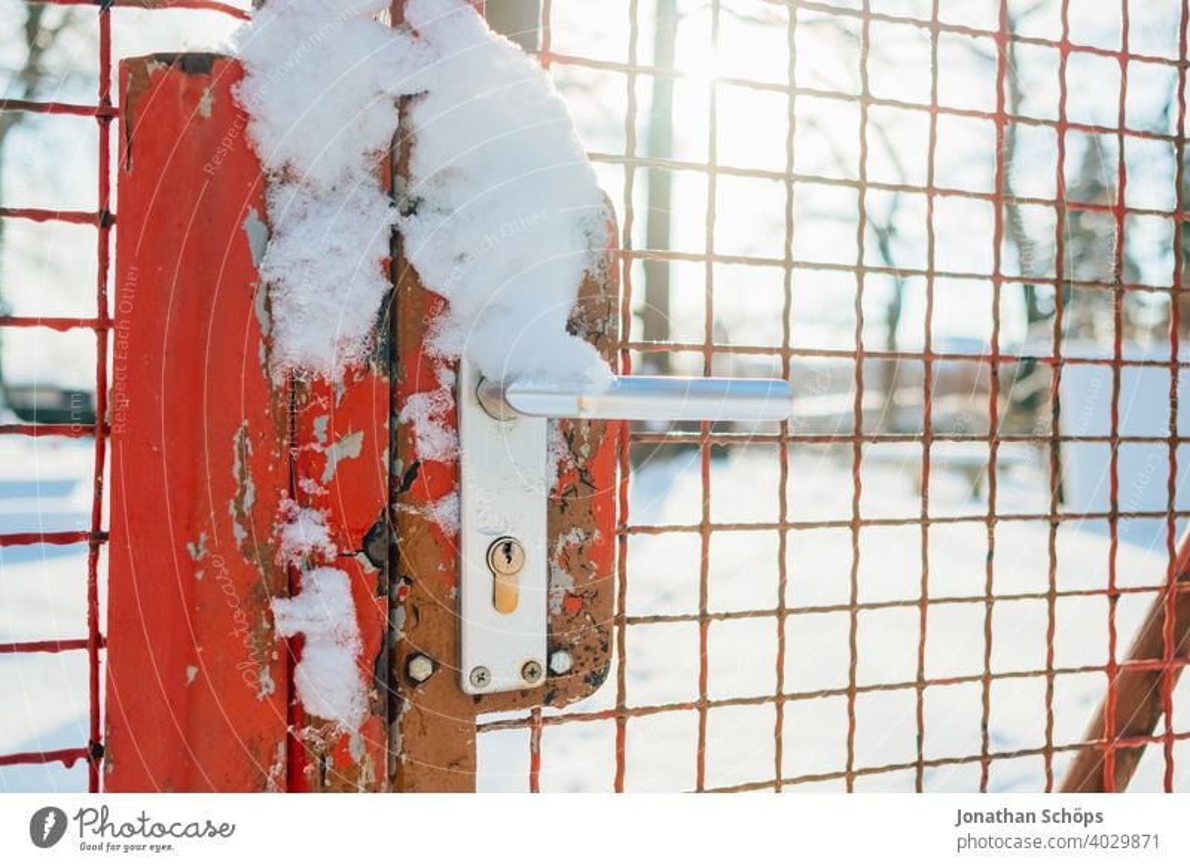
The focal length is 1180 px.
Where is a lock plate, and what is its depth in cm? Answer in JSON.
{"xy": [497, 520], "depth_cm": 61.5}
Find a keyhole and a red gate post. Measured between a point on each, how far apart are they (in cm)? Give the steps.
Keyhole: pixel (506, 573), depth ≈ 61.5 cm
Red gate post: pixel (194, 448), depth ≈ 57.8 cm
Difference in the image plane ≈ 16.4 cm
Depth difference = 61.5 − 57.8 = 3.7 cm
Distance = √(difference in the image plane² + depth difference²) = √(16.4² + 3.7²) = 16.8 cm
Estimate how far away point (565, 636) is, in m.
0.638
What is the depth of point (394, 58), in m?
0.598
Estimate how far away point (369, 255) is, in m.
0.594
